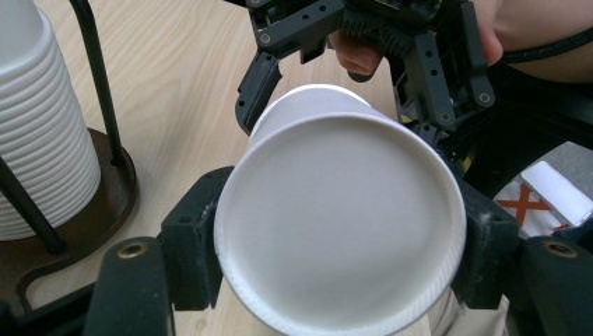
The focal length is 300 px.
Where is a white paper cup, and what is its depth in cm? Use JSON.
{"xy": [340, 223], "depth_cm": 7.5}
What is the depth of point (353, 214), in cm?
7.4
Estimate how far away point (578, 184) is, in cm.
159.2
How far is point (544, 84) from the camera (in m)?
0.370
